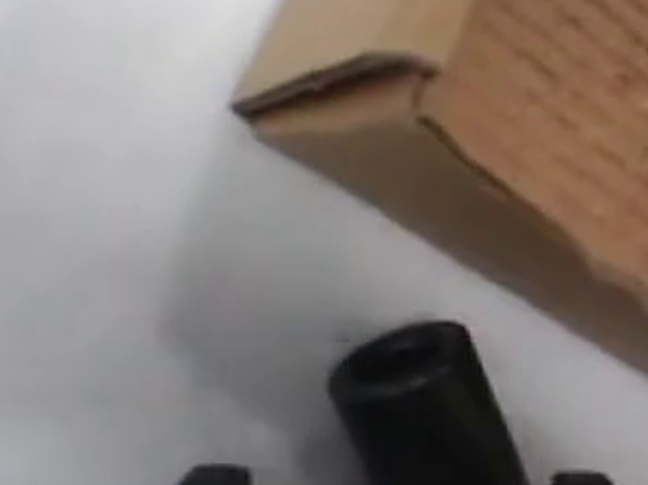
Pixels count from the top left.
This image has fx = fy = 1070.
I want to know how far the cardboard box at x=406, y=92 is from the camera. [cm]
9.1cm
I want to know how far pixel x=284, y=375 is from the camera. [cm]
12.8cm
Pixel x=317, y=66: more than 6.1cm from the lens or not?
yes
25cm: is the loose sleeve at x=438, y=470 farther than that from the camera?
no
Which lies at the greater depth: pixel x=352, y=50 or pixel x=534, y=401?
pixel x=534, y=401
